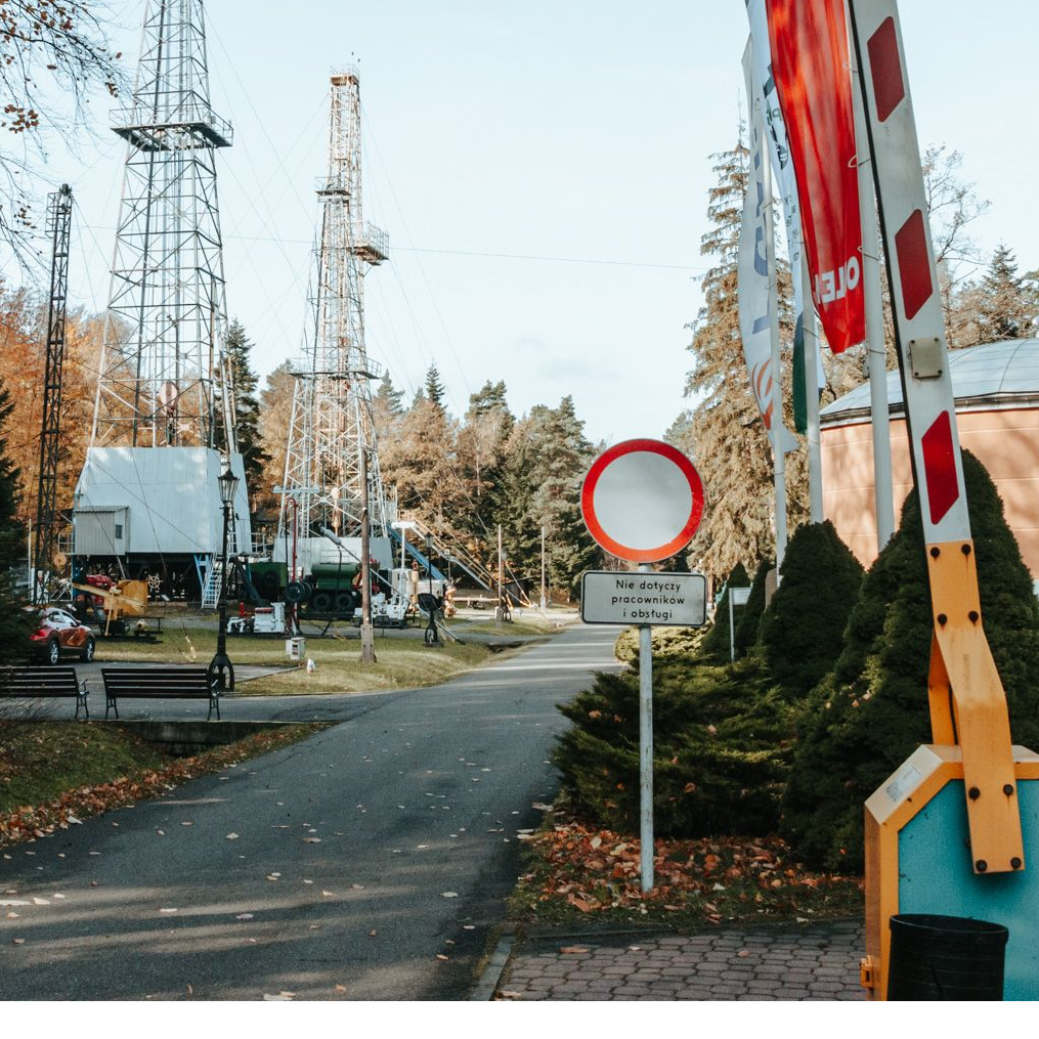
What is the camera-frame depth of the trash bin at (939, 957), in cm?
368.0
